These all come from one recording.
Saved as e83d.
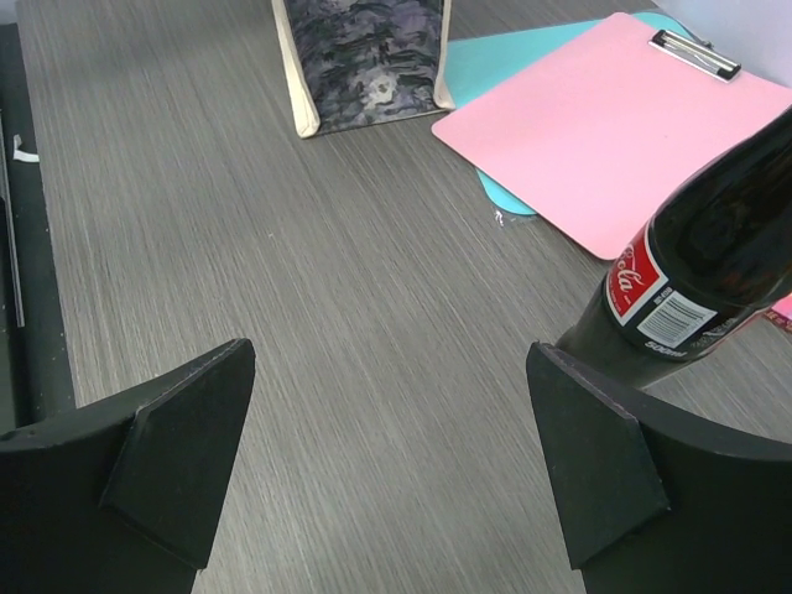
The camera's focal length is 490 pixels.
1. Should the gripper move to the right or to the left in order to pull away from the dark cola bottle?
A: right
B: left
B
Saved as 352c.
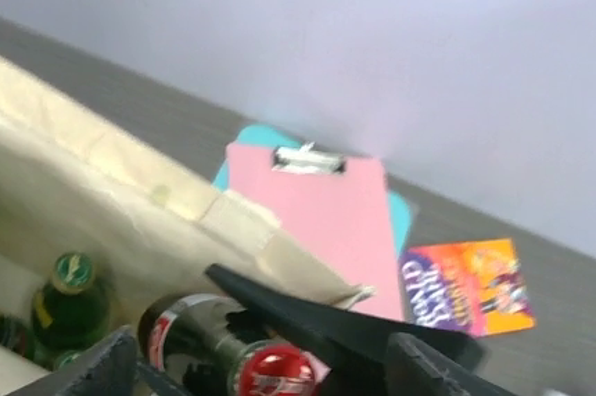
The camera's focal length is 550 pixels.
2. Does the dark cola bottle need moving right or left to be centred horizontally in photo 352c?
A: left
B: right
B
